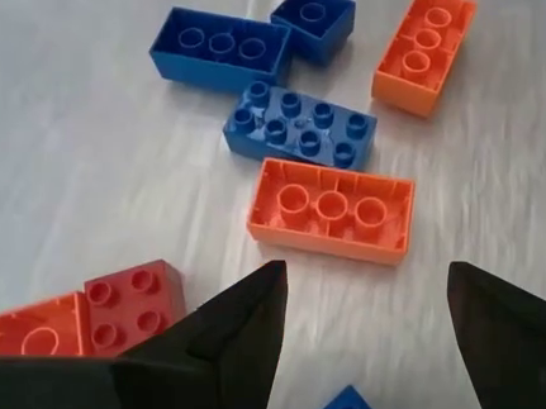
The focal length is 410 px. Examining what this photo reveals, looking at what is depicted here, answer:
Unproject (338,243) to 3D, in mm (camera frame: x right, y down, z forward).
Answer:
(26, 15, 159)

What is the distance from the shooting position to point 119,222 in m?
0.20

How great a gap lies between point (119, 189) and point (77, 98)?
0.07 m

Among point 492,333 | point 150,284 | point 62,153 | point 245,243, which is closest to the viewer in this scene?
point 492,333

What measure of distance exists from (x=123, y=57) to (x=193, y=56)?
59 millimetres

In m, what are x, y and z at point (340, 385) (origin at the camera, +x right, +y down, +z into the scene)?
(0.027, 0.073, 0.161)

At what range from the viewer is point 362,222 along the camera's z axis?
0.17 m

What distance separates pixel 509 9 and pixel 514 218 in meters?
0.14

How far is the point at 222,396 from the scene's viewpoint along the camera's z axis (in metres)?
0.06

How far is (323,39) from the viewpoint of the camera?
0.656 ft

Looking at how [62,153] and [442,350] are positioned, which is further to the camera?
[62,153]

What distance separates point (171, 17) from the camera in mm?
214

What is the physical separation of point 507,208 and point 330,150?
8.9cm

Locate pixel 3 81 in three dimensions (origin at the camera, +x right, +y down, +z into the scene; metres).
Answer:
(-0.149, -0.068, 0.247)

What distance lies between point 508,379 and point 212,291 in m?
0.13

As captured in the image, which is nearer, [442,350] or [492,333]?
[492,333]

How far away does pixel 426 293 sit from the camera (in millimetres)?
171

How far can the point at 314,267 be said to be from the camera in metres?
0.18

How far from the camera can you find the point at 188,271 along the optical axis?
0.19 metres

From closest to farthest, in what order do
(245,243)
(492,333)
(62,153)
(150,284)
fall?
(492,333) < (150,284) < (245,243) < (62,153)

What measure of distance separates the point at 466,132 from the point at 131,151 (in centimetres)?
17.2

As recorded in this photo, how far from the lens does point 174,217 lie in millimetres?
200

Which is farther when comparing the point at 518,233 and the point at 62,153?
the point at 62,153
